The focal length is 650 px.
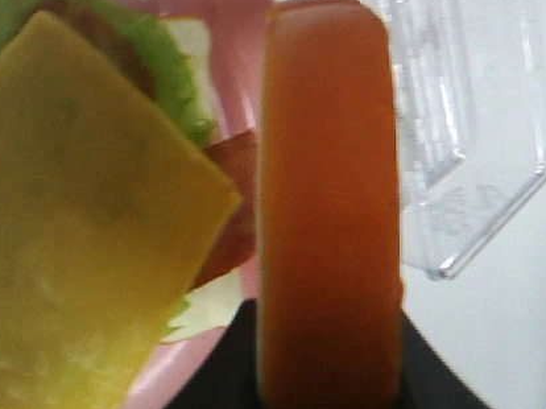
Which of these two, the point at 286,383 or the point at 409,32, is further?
the point at 409,32

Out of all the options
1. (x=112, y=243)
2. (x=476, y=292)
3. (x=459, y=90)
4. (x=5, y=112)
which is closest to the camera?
(x=5, y=112)

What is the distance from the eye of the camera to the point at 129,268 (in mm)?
187

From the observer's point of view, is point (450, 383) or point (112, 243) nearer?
point (450, 383)

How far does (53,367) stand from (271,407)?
4.27 inches

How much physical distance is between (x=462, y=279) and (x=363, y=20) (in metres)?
0.34

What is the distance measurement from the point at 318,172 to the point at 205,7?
6.02 inches

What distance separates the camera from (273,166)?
0.273 feet

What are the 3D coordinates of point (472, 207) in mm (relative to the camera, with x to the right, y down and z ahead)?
(105, 2, 338)

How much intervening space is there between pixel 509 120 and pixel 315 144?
33.4 centimetres

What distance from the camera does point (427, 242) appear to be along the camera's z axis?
31.2 cm

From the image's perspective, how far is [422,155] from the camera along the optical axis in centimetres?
35.8

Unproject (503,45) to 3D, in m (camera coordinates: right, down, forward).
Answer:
(0.135, -0.093, 0.372)

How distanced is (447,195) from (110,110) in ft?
0.75

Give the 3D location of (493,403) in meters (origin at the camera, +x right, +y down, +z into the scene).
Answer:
(0.154, 0.138, 0.455)

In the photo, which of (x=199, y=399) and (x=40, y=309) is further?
(x=40, y=309)

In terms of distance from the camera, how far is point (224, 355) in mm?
97

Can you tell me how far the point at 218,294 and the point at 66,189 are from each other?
0.234 feet

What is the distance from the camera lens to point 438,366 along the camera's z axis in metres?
0.09

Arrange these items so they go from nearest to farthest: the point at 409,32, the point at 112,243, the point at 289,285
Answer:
the point at 289,285
the point at 112,243
the point at 409,32

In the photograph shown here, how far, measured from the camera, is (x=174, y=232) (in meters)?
0.20

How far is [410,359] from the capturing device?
0.305 ft

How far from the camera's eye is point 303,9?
8.8 centimetres
